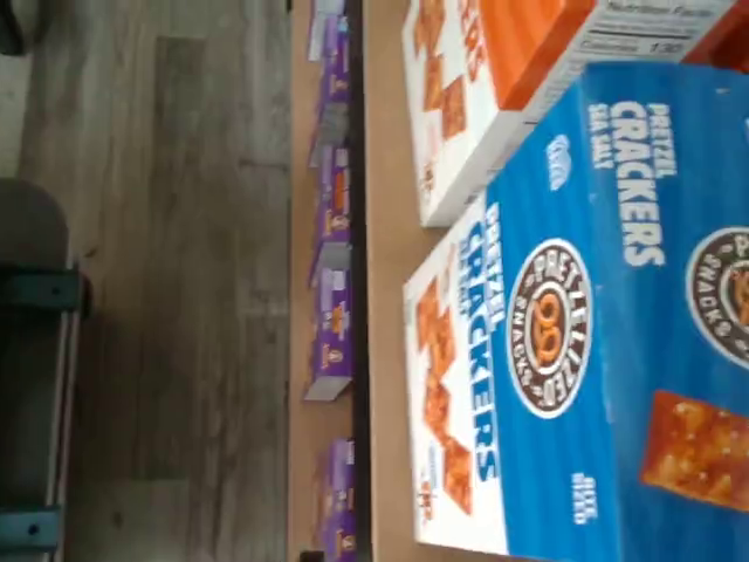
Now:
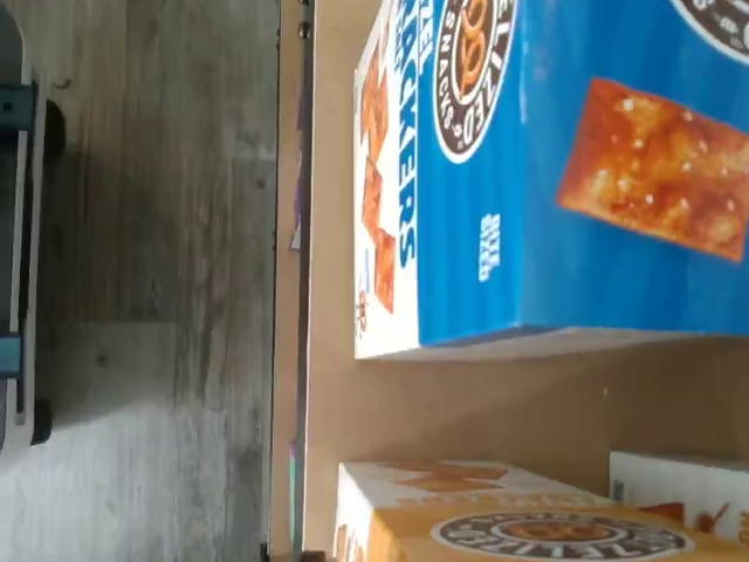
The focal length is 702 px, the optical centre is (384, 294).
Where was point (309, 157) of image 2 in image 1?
[365, 357]
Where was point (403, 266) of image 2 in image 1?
[482, 480]
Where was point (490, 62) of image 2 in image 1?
[568, 354]
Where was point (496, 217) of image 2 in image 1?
[590, 479]
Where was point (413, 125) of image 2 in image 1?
[487, 368]
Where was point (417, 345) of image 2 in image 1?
[503, 553]
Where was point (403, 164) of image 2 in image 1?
[477, 394]
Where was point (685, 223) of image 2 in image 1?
[729, 492]
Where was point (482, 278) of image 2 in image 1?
[579, 521]
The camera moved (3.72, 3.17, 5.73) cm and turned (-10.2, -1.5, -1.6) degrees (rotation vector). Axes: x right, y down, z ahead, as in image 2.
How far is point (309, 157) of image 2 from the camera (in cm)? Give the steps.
Same point in image 1: (365, 357)
Lens distortion: small
Corrected for the turn = (365, 357) rotated by (10.2, 1.5, 1.6) degrees = (383, 231)
Shift in x = 383 - 309 = 74 px
Pixels from centre = 383 - 384 = -1 px
Depth = (focal length × move right - pixels from centre × move ahead) / shift = (702 × 3.72 - (-1) × 5.73) / 74 = (2611.44 - (-5.73)) / 74 = 2617.17 / 74 = 35.4 cm
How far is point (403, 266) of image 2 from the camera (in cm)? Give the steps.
Same point in image 1: (482, 480)
Lens distortion: small
Corrected for the turn = (482, 480) rotated by (10.2, 1.5, 1.6) degrees = (494, 354)
Shift in x = 494 - 403 = 91 px
Pixels from centre = 494 - 384 = 110 px
Depth = (focal length × move right - pixels from centre × move ahead) / shift = (702 × 3.72 - 110 × 5.73) / 91 = (2611.44 - 630.3) / 91 = 1981.14 / 91 = 21.8 cm
